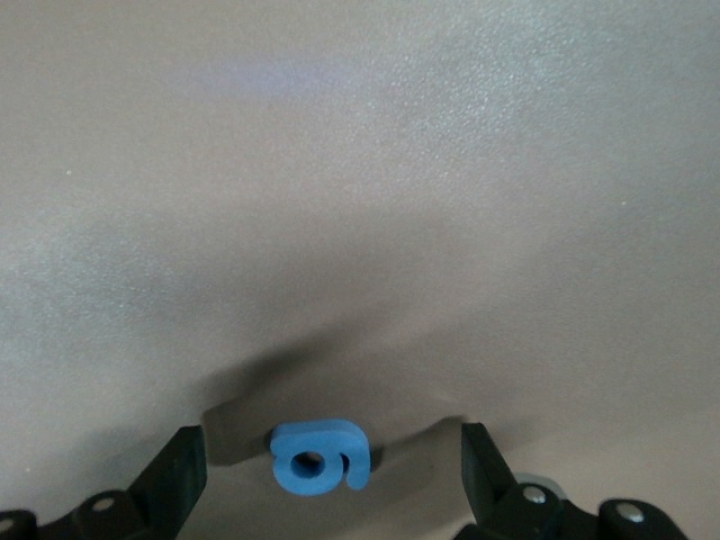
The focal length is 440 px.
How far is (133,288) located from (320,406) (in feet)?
0.240

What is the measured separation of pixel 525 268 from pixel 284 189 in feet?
0.271

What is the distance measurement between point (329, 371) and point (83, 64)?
12.1 centimetres

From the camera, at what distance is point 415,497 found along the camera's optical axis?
0.157 m

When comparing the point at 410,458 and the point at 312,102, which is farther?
the point at 410,458

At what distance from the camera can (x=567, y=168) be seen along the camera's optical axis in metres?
0.138

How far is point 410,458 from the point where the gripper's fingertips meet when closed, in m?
0.030

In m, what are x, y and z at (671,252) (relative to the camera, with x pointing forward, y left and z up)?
(0.144, -0.103, 0.006)

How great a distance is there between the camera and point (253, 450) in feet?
0.500

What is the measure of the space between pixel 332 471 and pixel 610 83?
0.154m

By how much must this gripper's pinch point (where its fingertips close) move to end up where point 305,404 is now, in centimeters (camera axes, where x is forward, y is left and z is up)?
(-1.4, 0.9, 1.4)

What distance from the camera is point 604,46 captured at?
0.132 m

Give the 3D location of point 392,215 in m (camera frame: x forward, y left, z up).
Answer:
(0.139, -0.009, 0.018)

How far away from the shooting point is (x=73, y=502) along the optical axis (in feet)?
0.505

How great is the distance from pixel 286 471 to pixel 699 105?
0.178m

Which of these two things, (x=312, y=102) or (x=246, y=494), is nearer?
(x=312, y=102)

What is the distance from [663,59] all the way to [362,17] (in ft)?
0.307

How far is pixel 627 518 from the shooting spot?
3.65 inches

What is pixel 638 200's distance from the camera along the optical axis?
0.462ft

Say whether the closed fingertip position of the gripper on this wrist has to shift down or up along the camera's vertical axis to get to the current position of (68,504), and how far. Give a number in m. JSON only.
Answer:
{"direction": "down", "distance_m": 0.023}

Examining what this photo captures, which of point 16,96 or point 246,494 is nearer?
point 16,96

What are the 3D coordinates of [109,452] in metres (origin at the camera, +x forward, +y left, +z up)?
(0.151, 0.088, -0.063)

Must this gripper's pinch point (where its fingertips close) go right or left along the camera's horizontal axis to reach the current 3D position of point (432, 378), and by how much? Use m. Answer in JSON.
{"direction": "right", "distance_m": 0.035}

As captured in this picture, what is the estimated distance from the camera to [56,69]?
0.129 m

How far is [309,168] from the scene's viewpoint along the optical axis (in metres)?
0.136
